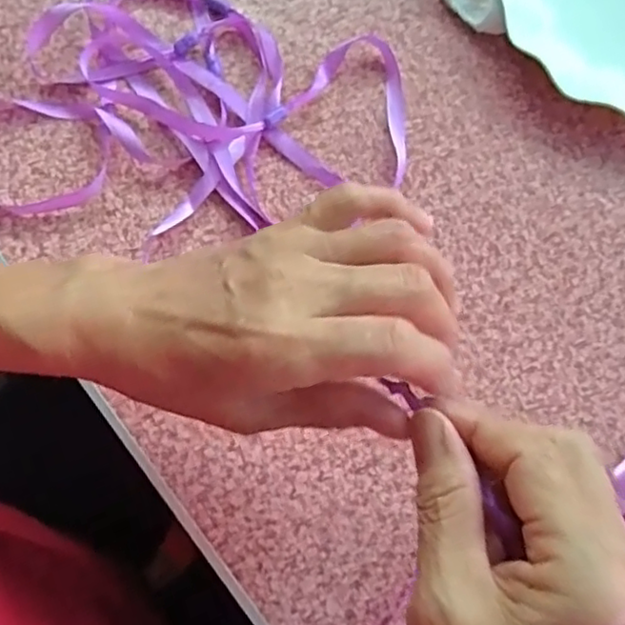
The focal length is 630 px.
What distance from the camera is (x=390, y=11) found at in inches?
15.55

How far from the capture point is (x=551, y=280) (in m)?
0.355

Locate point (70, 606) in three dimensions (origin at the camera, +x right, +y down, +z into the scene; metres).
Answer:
(-0.121, 0.146, 0.336)

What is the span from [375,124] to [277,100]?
61 mm

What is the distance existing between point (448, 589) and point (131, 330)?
14.2cm

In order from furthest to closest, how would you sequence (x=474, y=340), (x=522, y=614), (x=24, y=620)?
(x=474, y=340) → (x=24, y=620) → (x=522, y=614)

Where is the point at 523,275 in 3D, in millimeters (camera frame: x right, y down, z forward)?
(120, -21, 356)

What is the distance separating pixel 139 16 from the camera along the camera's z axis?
1.281 ft

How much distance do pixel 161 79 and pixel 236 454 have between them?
227 mm

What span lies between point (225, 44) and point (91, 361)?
0.234m

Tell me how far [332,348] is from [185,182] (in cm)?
18.8

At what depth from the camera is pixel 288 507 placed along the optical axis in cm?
32.4

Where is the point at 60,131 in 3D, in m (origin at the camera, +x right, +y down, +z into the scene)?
(-0.148, -0.108, 0.372)

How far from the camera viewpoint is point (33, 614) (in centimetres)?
30.0

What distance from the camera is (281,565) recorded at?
0.318 meters

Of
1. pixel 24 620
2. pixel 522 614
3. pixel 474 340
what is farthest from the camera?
pixel 474 340

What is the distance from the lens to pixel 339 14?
39.5cm

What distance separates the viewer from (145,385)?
0.249m

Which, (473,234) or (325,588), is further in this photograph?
(473,234)

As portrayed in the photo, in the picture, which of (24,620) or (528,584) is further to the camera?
(24,620)

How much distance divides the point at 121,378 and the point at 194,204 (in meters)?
0.138

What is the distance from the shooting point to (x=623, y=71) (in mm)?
371

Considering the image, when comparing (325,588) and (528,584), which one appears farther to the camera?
(325,588)
